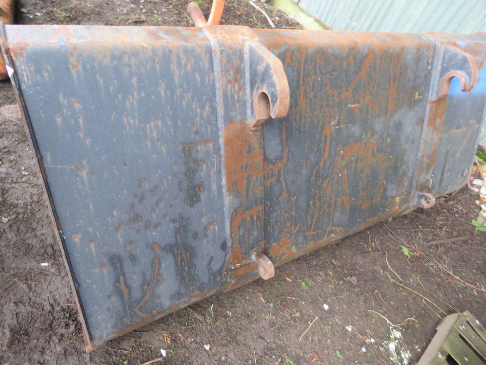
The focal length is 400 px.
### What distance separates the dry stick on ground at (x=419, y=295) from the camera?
4.9 feet

